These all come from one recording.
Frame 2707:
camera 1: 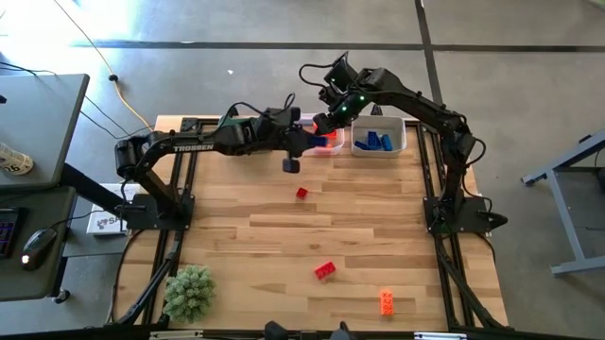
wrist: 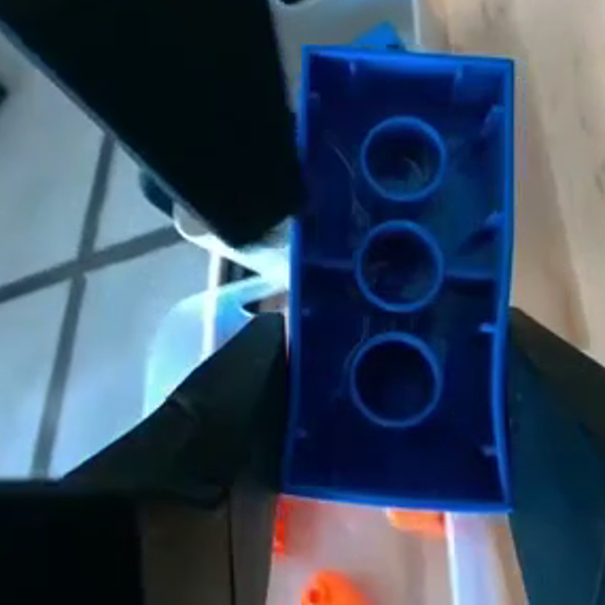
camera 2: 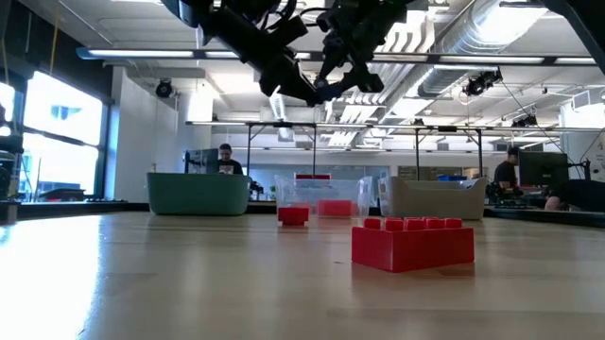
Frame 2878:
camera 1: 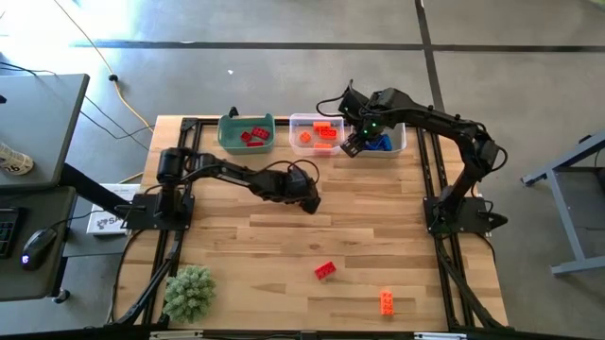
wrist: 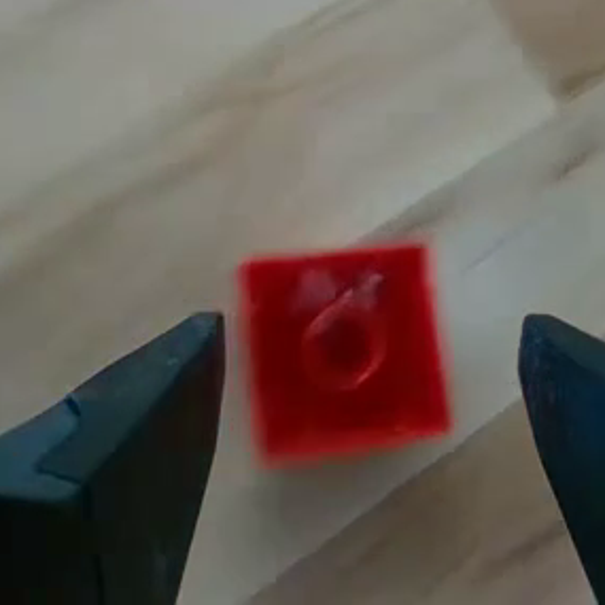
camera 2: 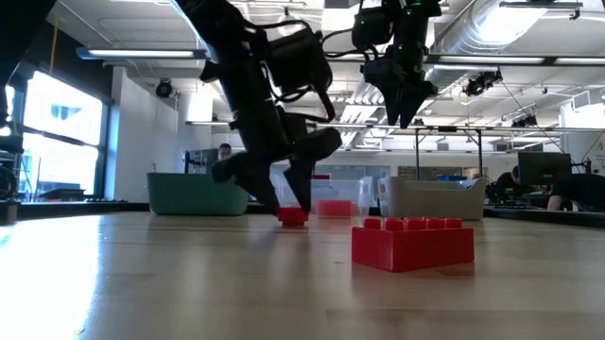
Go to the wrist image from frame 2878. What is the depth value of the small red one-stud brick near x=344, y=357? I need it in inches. 4.5 in
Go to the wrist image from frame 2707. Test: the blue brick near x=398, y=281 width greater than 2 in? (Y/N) N
